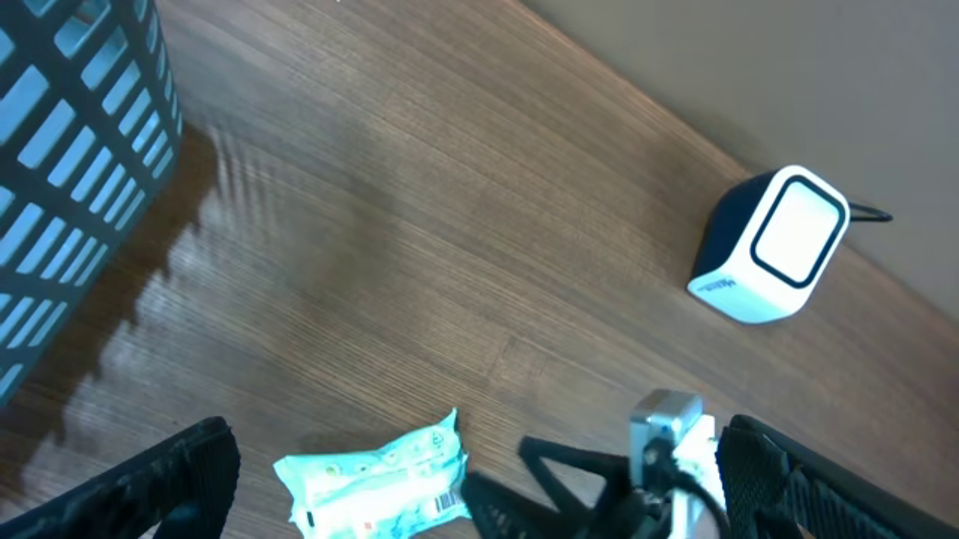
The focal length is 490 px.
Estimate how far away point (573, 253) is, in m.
0.425
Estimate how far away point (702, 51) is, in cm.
42.4
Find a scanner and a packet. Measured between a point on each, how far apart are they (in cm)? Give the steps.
Scanner: at (779, 246), depth ≈ 40.7 cm
Packet: at (375, 478), depth ≈ 31.5 cm
Offset across the image ≈ 35.6 cm
Depth offset = 40.7 − 31.5 = 9.2 cm
Straight-line distance = √(offset across the image² + depth offset²) = √(35.6² + 9.2²) = 36.8 cm
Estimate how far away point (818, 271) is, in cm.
41.7
